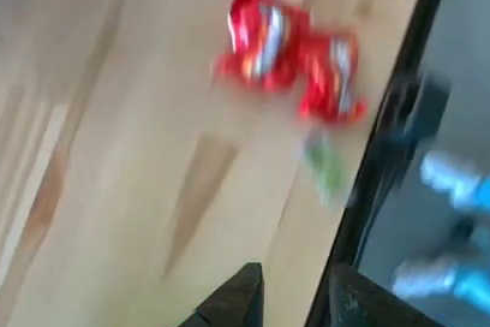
The horizontal and vertical correction to target the small sweet seen at x=268, y=24 is 0.8 centimetres left and 9.1 centimetres up.
Looking down the gripper's axis, the fingertips are behind the small sweet seen at x=268, y=24 by 22.5 centimetres.
